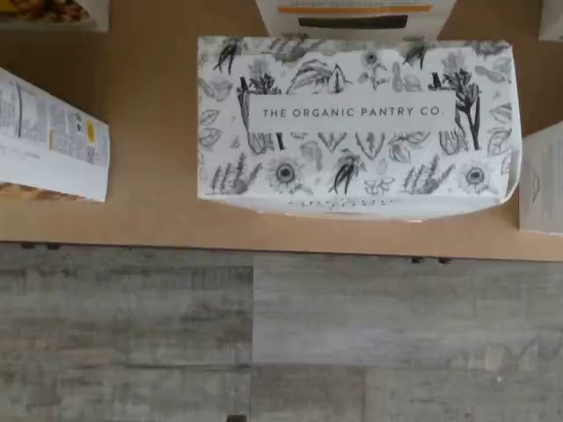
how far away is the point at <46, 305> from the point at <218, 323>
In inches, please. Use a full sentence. The segment joining the point at <218, 323> and the point at <46, 305> has a length of 6.1 in.
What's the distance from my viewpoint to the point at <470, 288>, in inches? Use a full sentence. The z-distance from the camera to the point at <470, 288> is 17.5 in.
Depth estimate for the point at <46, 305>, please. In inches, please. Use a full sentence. The point at <46, 305> is at a depth of 18.6 in.
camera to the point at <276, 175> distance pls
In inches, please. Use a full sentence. The range from the camera to the point at <276, 175> is 8.0 in.
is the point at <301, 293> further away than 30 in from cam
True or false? False.
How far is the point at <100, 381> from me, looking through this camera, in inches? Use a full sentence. The point at <100, 381> lies at roughly 18.3 in from the camera.
